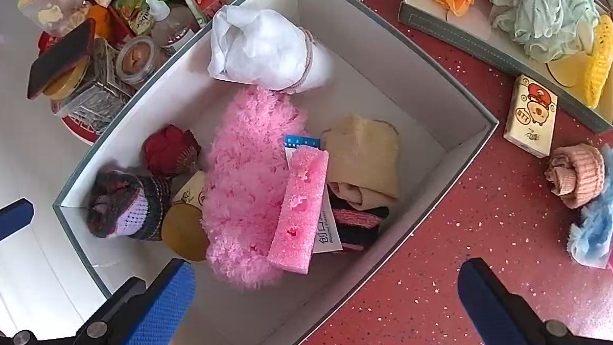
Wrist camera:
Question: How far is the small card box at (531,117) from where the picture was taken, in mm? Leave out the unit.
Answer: 267

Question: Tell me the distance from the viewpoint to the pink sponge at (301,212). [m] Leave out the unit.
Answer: 0.168

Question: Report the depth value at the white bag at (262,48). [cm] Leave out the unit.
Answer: 20.3

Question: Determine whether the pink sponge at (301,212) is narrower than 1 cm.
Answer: no

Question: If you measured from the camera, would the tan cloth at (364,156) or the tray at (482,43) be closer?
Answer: tan cloth

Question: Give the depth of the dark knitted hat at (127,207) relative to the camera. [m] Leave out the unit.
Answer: 0.201

